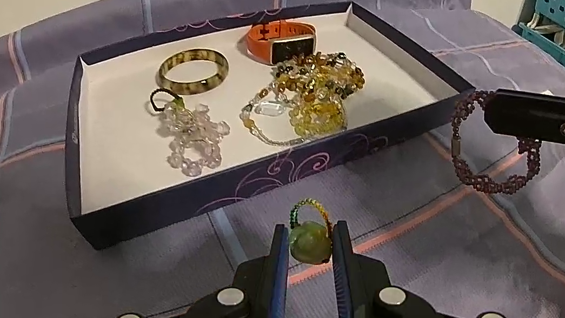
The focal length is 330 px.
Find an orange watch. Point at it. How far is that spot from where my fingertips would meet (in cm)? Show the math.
Where the fingertips would meet: pixel (307, 238), depth ≈ 13.1 cm
Orange watch: pixel (280, 40), depth ≈ 27.9 cm
Forward = object depth - fingertip depth = 27.9 - 13.1 = 14.8 cm
Right of the fingertips ≈ -2.3 cm
Down from the fingertips ≈ -13.3 cm
Straight-line distance = √(forward² + right² + down²) = √(14.8² + (-2.3)² + (-13.3)²) = 20.0 cm
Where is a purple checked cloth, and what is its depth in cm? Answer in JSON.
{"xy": [524, 260], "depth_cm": 17.2}
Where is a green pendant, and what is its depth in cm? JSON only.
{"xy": [311, 245], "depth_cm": 12.5}
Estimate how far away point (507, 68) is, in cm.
35.5
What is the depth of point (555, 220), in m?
0.196
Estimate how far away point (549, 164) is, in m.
0.238
